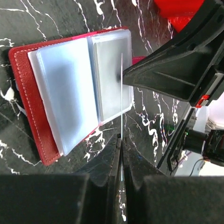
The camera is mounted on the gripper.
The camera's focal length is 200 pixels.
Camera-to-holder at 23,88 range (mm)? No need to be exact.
154 millimetres
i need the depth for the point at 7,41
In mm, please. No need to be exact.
148 millimetres
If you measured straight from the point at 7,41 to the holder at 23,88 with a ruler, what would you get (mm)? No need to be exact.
34 millimetres
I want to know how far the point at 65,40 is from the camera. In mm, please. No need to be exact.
177 millimetres
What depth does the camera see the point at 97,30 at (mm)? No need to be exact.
215 millimetres
